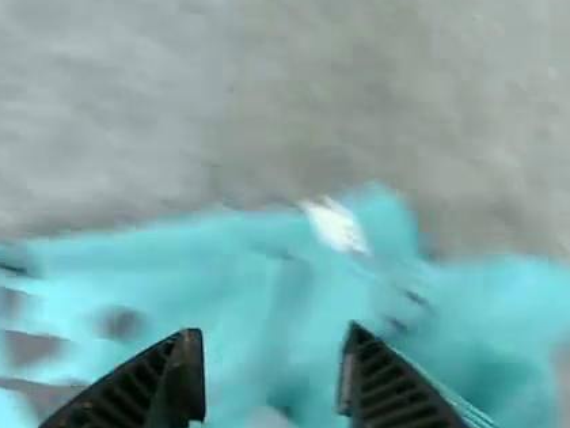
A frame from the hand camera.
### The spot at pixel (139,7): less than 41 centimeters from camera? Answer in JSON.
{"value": true}

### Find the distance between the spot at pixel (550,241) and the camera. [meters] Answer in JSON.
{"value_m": 0.222}

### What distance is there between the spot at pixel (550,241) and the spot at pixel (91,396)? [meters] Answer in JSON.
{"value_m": 0.174}

